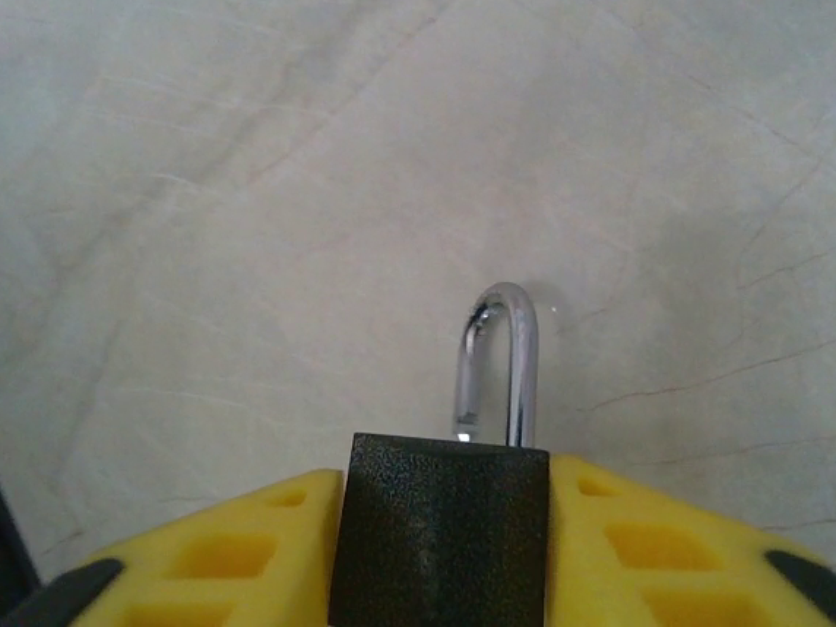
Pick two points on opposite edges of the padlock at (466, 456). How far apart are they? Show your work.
Actual span ≈ 2.9 cm
Edge pixels: (352, 452), (548, 459)
Apparent span = √((548 - 352)² + (459 - 452)²) = 196 px
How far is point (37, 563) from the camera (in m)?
0.19
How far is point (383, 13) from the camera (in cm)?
13.0
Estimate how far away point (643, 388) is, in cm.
10.7
